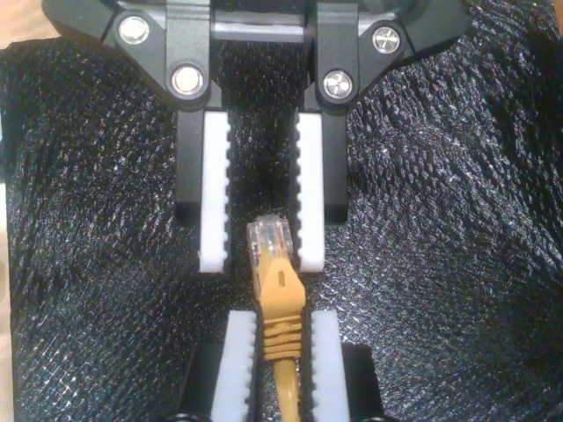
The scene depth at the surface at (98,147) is fifty-one centimetres.
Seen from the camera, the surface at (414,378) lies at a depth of forty-seven centimetres.
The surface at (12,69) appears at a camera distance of fifty-three centimetres.
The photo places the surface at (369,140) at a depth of fifty-two centimetres.
